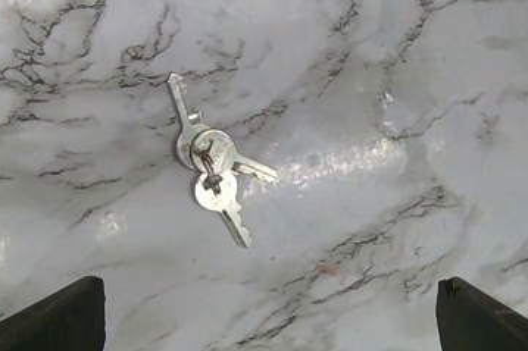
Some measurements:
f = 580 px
If the thin silver key at pixel (193, 127) is nudged a bit to the right in the camera view, does the horizontal gap between it and the marble at pixel (421, 35) shrink?
=> yes
A tool is carried from the marble at pixel (421, 35) straight over to the thin silver key at pixel (193, 127). Does it head right or left in the picture?
=> left
